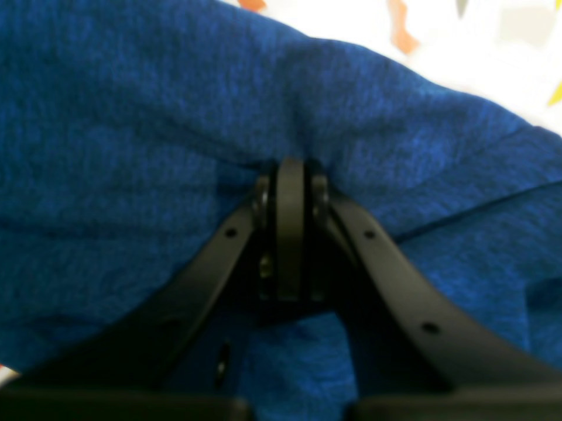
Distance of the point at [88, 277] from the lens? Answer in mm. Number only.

117

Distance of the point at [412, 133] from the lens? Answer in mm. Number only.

98

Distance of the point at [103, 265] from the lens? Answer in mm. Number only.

117

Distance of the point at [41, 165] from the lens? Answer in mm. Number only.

109

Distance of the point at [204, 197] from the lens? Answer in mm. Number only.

110

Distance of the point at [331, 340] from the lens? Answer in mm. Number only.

121

